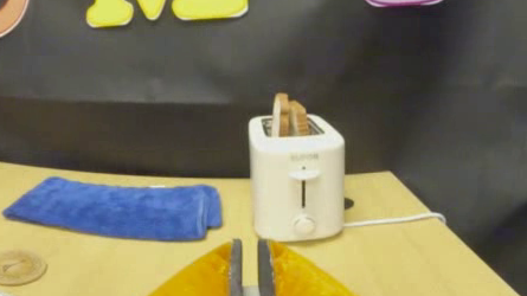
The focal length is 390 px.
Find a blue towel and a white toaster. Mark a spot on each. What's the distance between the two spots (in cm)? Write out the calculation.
Blue towel: pixel (115, 211), depth ≈ 57.9 cm
White toaster: pixel (294, 161), depth ≈ 44.4 cm
Gap across the image ≈ 28.9 cm
Depth gap = 57.9 − 44.4 = 13.5 cm
Distance = √(gap across the image² + depth gap²) = √(28.9² + 13.5²) = 31.9 cm
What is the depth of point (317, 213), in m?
0.456
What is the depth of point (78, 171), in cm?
79.9
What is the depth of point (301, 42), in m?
0.635
